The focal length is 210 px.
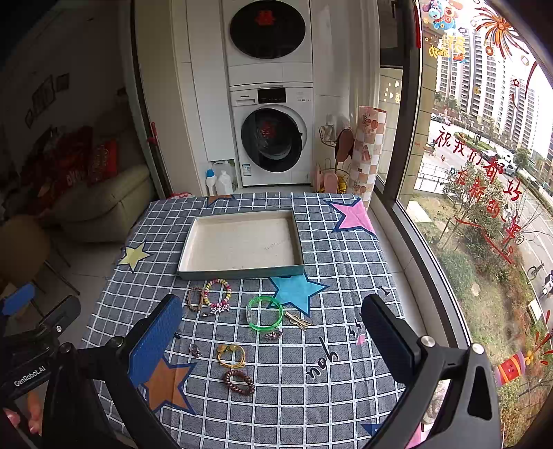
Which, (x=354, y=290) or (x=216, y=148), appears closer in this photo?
(x=354, y=290)

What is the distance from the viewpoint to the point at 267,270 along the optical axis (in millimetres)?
454

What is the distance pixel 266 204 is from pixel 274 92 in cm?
106.0

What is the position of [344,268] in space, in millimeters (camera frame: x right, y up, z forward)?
(173, -76, 475)

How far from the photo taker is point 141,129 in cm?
112.4

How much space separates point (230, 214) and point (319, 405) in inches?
20.70

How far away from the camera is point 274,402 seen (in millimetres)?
277

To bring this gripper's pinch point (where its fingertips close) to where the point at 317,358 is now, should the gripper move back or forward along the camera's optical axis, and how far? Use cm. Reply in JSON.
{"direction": "forward", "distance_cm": 20.2}

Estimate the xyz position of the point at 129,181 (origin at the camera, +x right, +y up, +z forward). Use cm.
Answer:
(-94.9, 36.4, 116.4)

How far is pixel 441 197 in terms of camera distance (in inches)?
35.16

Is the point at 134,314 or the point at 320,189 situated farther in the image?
the point at 320,189

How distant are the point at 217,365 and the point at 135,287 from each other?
305 millimetres

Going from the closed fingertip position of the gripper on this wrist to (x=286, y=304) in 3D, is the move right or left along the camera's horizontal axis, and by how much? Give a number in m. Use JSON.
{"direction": "right", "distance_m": 0.030}

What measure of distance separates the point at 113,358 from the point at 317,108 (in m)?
1.675

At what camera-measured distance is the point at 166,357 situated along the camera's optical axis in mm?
333

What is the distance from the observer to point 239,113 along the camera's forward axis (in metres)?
1.356

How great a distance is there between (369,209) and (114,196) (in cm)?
180.9

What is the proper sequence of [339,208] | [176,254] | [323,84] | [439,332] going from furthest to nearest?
[323,84] → [439,332] → [339,208] → [176,254]

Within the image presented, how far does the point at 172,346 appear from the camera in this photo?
1.161 ft

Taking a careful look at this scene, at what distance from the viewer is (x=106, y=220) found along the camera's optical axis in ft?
3.628

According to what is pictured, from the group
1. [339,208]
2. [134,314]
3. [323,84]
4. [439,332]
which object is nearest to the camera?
[134,314]

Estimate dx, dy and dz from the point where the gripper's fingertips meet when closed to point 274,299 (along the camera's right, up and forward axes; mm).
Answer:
(7, -97, 301)

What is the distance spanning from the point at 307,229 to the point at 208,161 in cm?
137.4

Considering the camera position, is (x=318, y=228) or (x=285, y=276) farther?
(x=318, y=228)

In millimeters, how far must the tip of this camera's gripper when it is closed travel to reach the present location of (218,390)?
301

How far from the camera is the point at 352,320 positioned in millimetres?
379

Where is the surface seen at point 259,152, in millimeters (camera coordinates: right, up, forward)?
(-88, 629, 1526)
